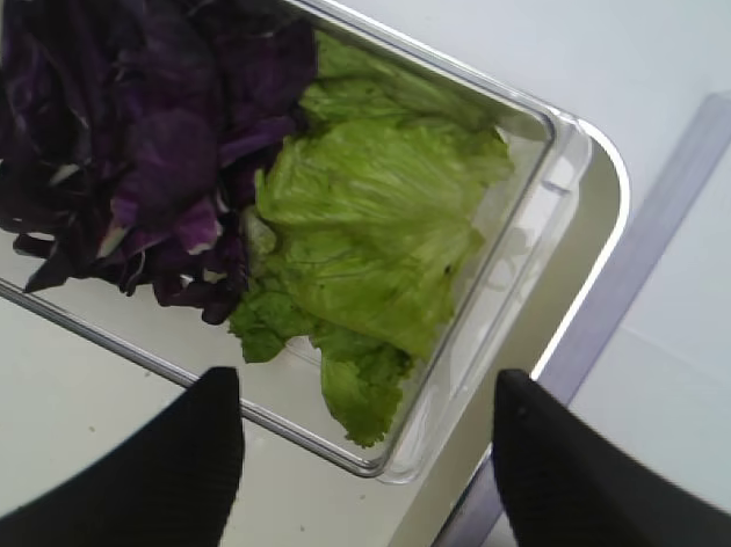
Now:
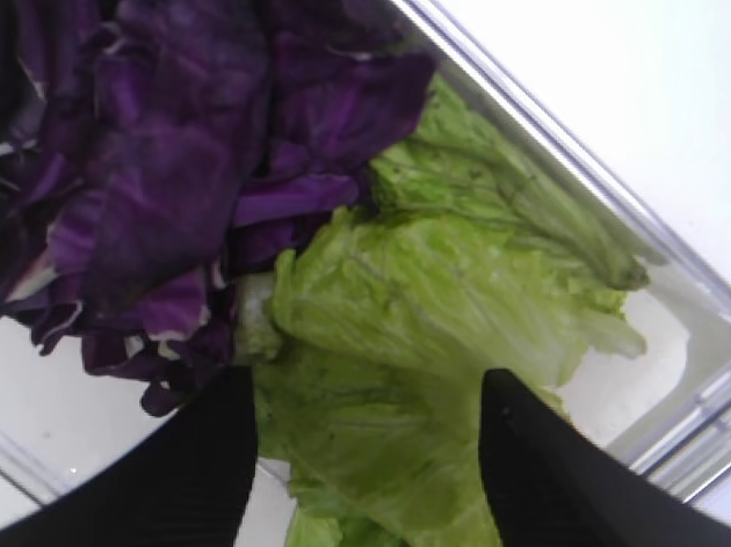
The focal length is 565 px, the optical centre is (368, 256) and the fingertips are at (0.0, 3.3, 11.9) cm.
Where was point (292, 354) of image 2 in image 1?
[285, 243]
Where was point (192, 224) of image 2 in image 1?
[193, 169]
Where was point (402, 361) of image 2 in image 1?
[349, 218]
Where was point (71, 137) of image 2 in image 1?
[110, 144]
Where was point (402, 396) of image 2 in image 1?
[364, 252]
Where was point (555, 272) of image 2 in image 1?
[438, 137]
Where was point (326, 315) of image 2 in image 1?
[294, 205]
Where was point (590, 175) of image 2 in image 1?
[434, 64]
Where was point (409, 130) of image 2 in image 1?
[313, 72]
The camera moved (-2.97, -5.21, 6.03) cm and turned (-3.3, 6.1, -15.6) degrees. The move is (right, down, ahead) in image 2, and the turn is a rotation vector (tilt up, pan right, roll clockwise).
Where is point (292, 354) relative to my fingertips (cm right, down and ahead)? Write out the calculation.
Match in image 1: (285, 243)
Lens distortion: small
Without the rotation = (285, 243) rotated by (3.3, -6.1, 15.6) degrees = (234, 179)
Parallax in y = 179 - 354 = -175 px
Pixels from centre = 179 - 256 = -77 px
Depth = (focal length * move down - pixels from centre * move ahead) / parallax = (565 * (-5.21) - (-77) * 6.03) / (-175) = (-2943.65 - (-464.31)) / (-175) = -2479.34 / (-175) = 14.2 cm
Right of the camera = (x - centre x) * depth / focal length = (292 - 368) * 14.2 / 565 = -1.9 cm
Down from the camera = (y - centre y) * depth / focal length = (354 - 256) * 14.2 / 565 = 2.5 cm
Offset = (right, down, depth) - fingertips = (-1.9, 2.5, 14.2) - (0.0, 3.3, 11.9) = (-1.9, -0.8, 2.3) cm
Between the fingers? no
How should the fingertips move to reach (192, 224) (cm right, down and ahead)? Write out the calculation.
Match in image 1: (193, 169)
Lens distortion: small
Without the rotation = (193, 169) rotated by (3.3, -6.1, 15.6) degrees = (159, 77)
Parallax in y = 77 - 224 = -147 px
Pixels from centre = 77 - 256 = -179 px
Depth = (focal length * move down - pixels from centre * move ahead) / parallax = (565 * (-5.21) - (-179) * 6.03) / (-147) = (-2943.65 - (-1079.37)) / (-147) = -1864.28 / (-147) = 12.7 cm
Right of the camera = (x - centre x) * depth / focal length = (192 - 368) * 12.7 / 565 = -4.0 cm
Down from the camera = (y - centre y) * depth / focal length = (224 - 256) * 12.7 / 565 = -0.7 cm
Offset = (right, down, depth) - fingertips = (-4.0, -0.7, 12.7) - (0.0, 3.3, 11.9) = (-4.0, -4.0, 0.8) cm
Between the fingers? no
